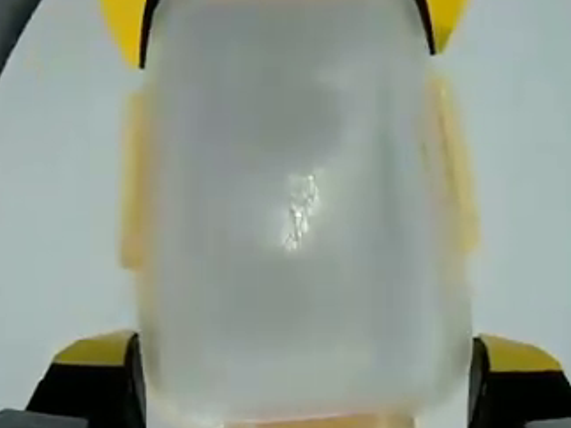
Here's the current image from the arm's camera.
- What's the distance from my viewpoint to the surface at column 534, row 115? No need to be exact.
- 20 cm.
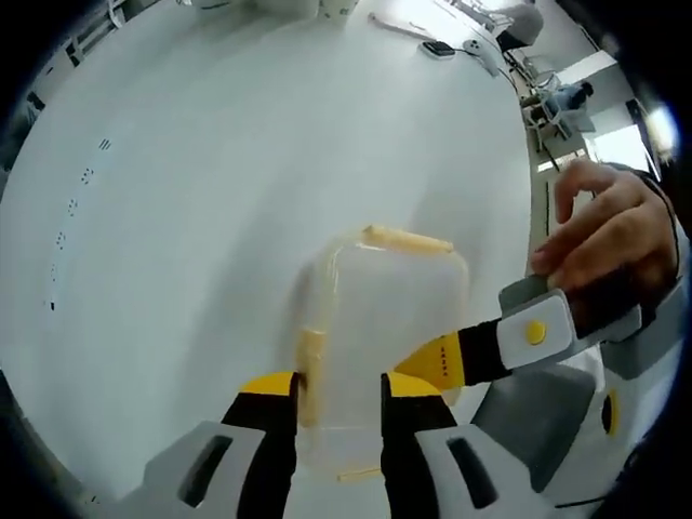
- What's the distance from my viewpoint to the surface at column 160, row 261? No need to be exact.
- 15 cm.
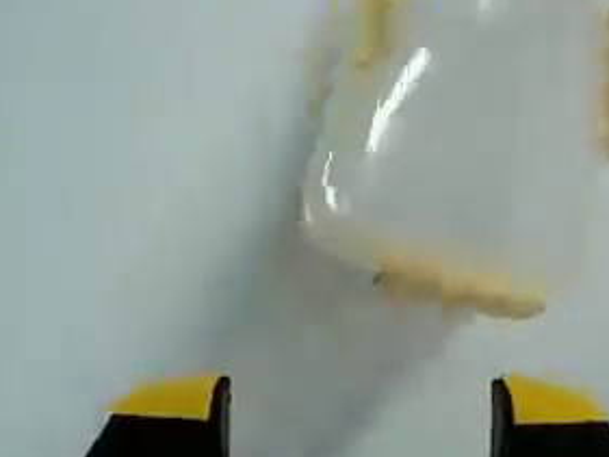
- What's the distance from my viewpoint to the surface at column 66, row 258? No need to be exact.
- 19 cm.
